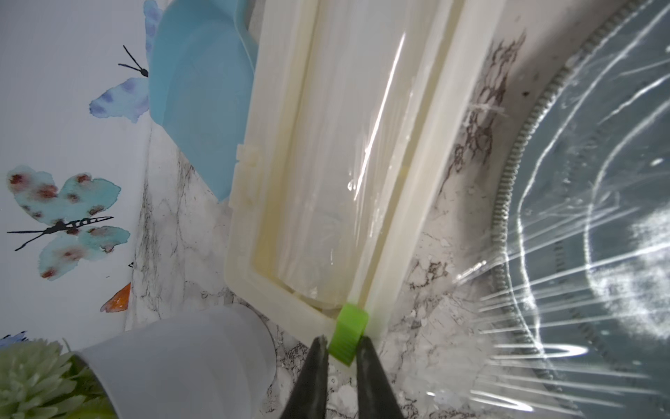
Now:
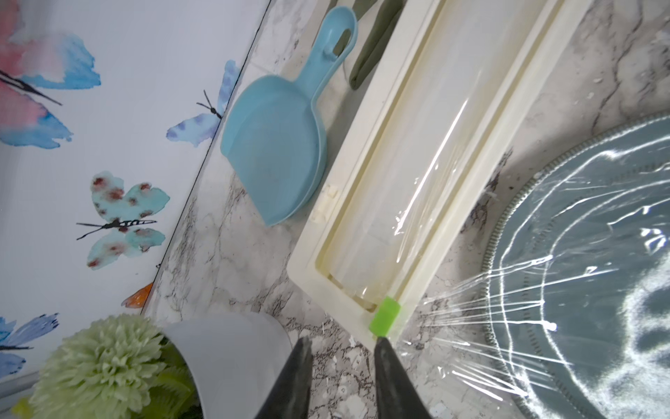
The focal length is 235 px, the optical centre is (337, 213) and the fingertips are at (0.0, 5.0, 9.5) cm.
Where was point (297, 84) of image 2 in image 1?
[217, 3]
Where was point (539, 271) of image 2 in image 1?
[579, 211]
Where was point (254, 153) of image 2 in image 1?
[192, 114]
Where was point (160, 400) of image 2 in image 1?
out of view
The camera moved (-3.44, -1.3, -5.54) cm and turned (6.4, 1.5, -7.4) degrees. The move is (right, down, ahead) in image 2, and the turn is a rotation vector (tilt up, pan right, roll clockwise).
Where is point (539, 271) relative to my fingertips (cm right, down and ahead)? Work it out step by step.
Match in image 1: (579, 211)
Lens distortion: small
With the camera's turn undone = (579, 211) rotated by (-6.4, -1.5, 7.4) degrees = (566, 267)
Parallax in x = 566 - 539 = 27 px
Pixels from centre = 566 - 337 = 229 px
Depth = (focal length * move right - pixels from centre * move ahead) / parallax = (235 * (-3.44) - 229 * (-5.54)) / 27 = (-808.4 - (-1268.66)) / 27 = 460.26 / 27 = 17.0 cm
Right of the camera ~ 14.6 cm
Down from the camera ~ 3.9 cm
Offset = (right, down, depth) - fingertips = (14.6, 3.9, 17.0) - (0.0, 5.0, 9.5) = (14.6, -1.1, 7.5) cm
Between the fingers? no
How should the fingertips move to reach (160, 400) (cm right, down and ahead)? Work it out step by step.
Match in image 1: out of view, so can't triangulate
Depth ~ 16.9 cm
Right of the camera ~ -12.9 cm
Down from the camera ~ 12.6 cm
Offset = (right, down, depth) - fingertips = (-12.9, 12.6, 16.9) - (0.0, 5.0, 9.5) = (-12.9, 7.6, 7.4) cm
Between the fingers? no
